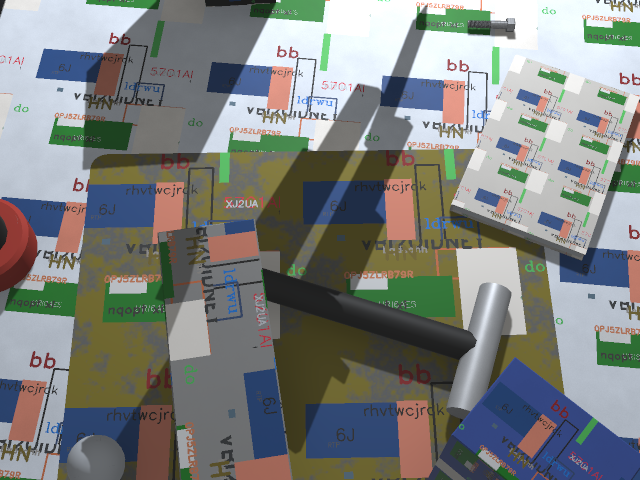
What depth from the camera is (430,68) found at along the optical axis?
2.847 ft

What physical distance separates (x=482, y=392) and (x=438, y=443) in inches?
2.09

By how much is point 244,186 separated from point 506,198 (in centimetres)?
23.1

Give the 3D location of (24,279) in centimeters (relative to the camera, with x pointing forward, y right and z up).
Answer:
(77.1, -25.1, -3.4)

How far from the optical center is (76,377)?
73.3 centimetres

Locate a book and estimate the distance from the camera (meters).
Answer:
[546,156], 0.810 meters

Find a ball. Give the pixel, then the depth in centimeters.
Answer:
(96,459), 66.2 centimeters

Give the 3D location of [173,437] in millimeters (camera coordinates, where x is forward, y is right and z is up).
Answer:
(712, -115, -155)

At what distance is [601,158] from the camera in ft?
2.656

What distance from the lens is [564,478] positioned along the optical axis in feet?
1.714

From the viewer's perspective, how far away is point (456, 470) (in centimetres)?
58.0

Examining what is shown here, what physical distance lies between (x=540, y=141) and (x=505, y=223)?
9.2 centimetres

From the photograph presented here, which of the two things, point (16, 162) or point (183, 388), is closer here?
point (183, 388)

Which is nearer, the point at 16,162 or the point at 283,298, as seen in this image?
the point at 283,298

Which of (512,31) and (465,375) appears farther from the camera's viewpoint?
(512,31)

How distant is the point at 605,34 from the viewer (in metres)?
0.886

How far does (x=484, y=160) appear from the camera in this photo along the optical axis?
808 millimetres

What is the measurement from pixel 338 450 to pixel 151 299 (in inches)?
7.92

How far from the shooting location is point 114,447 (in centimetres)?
67.5
